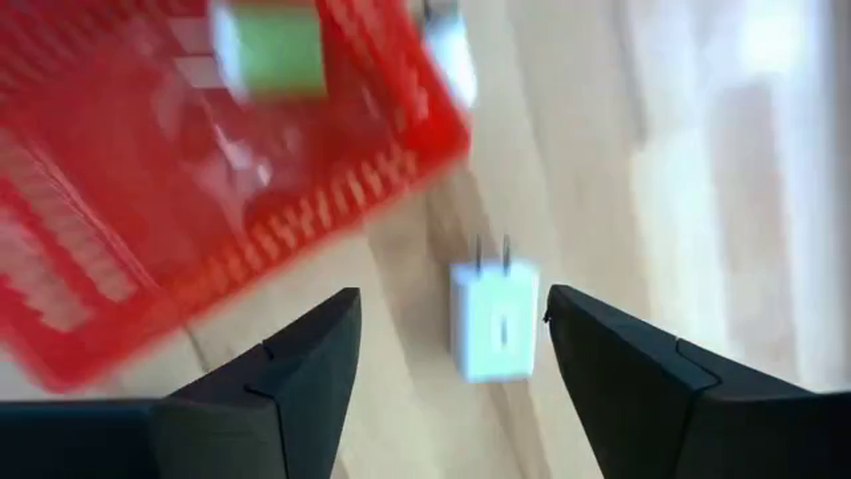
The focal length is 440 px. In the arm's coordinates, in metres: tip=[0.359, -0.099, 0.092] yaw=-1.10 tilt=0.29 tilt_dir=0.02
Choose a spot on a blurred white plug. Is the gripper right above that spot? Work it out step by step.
Blurred white plug: at (495, 319)
Where the gripper would land: (418, 257)
Gap right in the picture: about 0.032 m
Gap up in the picture: about -0.027 m
Picture right, in the arm's axes = (cos(yaw), sin(yaw)) = (cos(-1.10), sin(-1.10)) = (0.454, -0.891)
Picture up, in the arm's axes = (-sin(yaw), cos(yaw)) = (0.891, 0.454)
Move = gap right * picture right + gap up * picture up = 0.032 * (0.454, -0.891) + (-0.027) * (0.891, 0.454) = (-0.010, -0.041) m
Target = tip + move = (0.359, -0.099) + (-0.010, -0.041) = (0.349, -0.140) m
Length of the move = sqrt((-0.010)^2 + (-0.041)^2) = 0.042 m
Lined up (within 0.02 m)? 0.042 >= 0.02, so no
